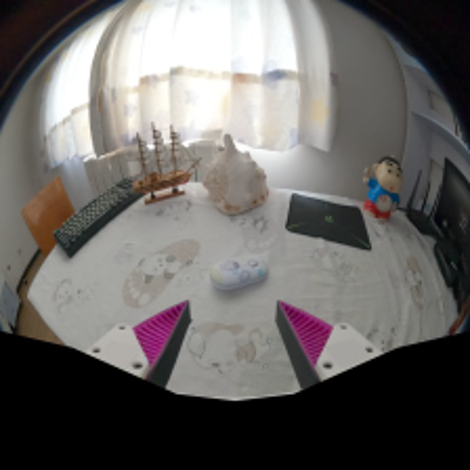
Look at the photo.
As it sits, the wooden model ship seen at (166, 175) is 16 centimeters tall.
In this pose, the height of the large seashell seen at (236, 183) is 14 centimeters.
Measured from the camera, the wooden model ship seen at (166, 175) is 50 centimeters away.
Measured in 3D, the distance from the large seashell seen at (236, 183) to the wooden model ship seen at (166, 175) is 22 centimeters.
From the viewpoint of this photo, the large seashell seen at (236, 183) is 45 centimeters away.
